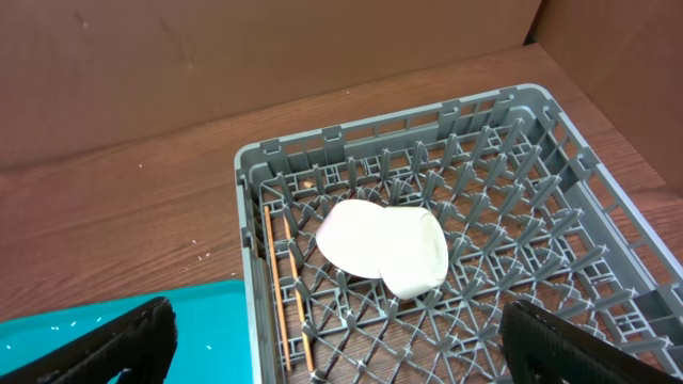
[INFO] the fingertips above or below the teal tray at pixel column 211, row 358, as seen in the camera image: above
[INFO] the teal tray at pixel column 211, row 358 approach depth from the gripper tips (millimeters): 253
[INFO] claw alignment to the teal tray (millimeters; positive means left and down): +171, +326
